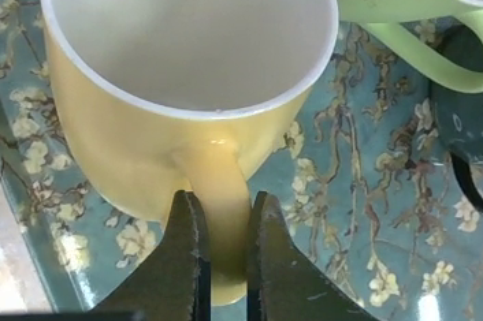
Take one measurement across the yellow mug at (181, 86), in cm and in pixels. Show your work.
Real size ~ 6.3 cm
Opposite edges: (46, 37), (289, 125)
Size in pixels = sqrt((289 - 46)**2 + (125 - 37)**2) = 258 px
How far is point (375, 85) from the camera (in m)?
0.310
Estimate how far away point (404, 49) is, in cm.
27.2
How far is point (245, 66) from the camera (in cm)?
19.5
